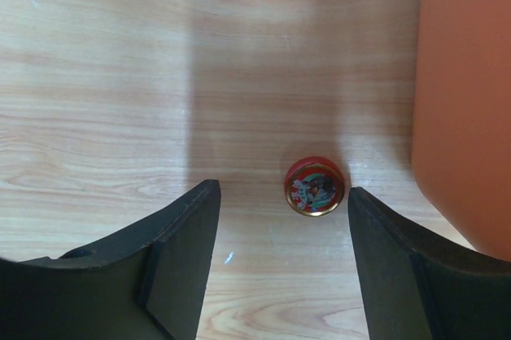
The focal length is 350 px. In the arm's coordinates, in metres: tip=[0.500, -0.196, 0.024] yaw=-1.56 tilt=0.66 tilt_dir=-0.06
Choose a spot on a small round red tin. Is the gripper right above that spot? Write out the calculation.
Small round red tin: at (314, 185)
Going straight down, the gripper lands at: (282, 192)
Gap right in the image ≈ 0.013 m
Gap up in the image ≈ 0.003 m
Image right, in the arm's axes = (cos(yaw), sin(yaw)) = (cos(-1.56), sin(-1.56)) = (0.011, -1.000)
Image up, in the arm's axes = (-sin(yaw), cos(yaw)) = (1.000, 0.011)
Move = gap right · image right + gap up · image up = 0.013 · (0.011, -1.000) + 0.003 · (1.000, 0.011) = (0.003, -0.013) m
New position = tip + move = (0.500, -0.196) + (0.003, -0.013) = (0.503, -0.209) m
Distance to move = √(0.003² + (-0.013)²) = 0.013 m
Lined up (within 0.02 m)? 0.013 < 0.02, so yes
